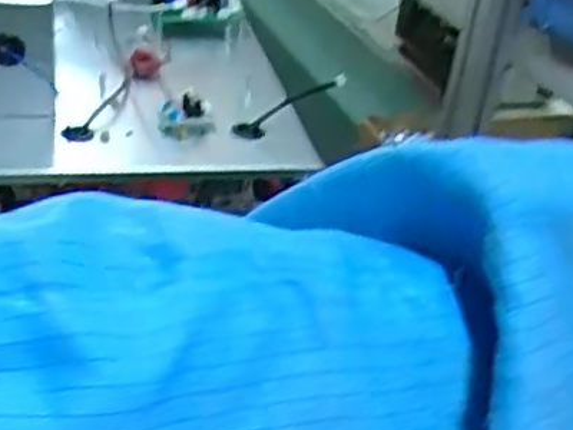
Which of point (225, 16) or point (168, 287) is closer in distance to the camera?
point (168, 287)

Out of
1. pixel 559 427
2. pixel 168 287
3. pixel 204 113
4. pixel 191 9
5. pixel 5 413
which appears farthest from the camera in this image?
pixel 191 9

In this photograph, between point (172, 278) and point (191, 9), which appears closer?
point (172, 278)

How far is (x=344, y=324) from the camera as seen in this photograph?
8.70 inches

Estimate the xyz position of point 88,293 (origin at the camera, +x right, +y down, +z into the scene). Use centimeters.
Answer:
(-4.4, 1.7, 19.1)

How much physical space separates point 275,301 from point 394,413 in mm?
42

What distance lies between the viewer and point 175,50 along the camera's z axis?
3.184 feet

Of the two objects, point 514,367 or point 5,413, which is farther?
point 514,367

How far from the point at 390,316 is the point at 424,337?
0.01 metres

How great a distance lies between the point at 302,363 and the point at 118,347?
0.05 m

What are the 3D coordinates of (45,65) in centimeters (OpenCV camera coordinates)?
(-21.9, -13.6, 77.3)

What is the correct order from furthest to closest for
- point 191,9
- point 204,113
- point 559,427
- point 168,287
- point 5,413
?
point 191,9 > point 204,113 > point 559,427 > point 168,287 > point 5,413

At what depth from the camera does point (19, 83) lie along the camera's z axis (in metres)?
0.80

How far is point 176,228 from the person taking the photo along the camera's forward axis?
0.22 m

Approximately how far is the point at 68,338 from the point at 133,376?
1.7 cm

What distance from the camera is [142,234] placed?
8.28 inches

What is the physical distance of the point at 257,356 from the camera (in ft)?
0.67

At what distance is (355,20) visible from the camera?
2.28m

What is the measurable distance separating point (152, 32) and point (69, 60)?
104 millimetres

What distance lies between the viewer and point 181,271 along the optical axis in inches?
8.11

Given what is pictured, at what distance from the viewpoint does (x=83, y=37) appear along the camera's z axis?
979 millimetres

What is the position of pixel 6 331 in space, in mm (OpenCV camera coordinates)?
(-58, 24, 176)
